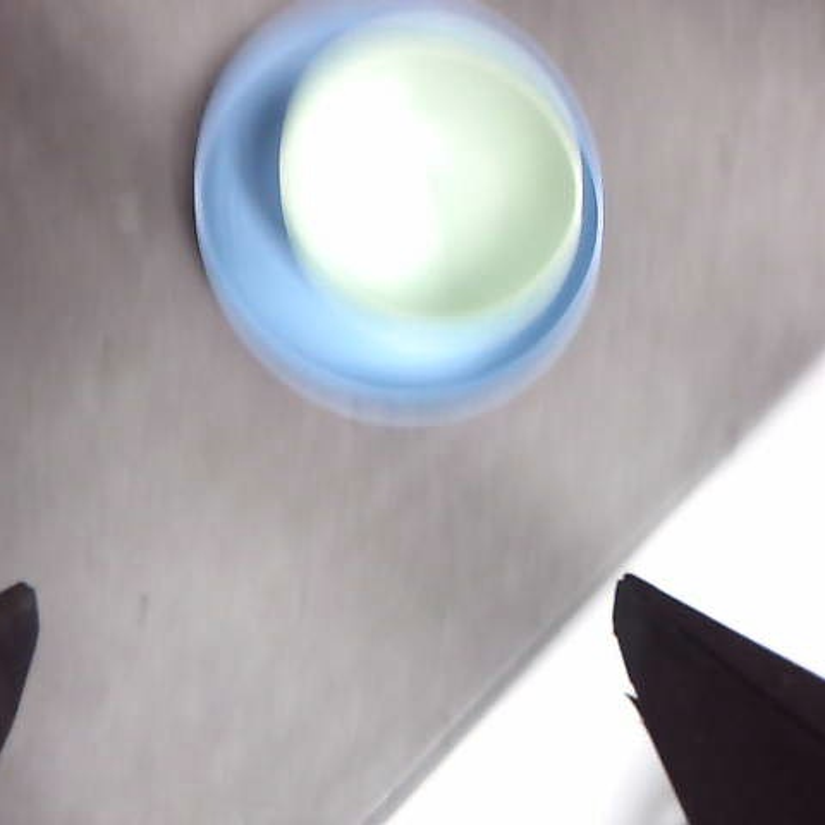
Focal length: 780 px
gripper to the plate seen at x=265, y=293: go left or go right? left
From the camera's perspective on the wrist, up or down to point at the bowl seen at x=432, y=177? up
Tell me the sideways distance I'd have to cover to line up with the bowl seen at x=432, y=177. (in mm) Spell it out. right by fifty-one millimetres
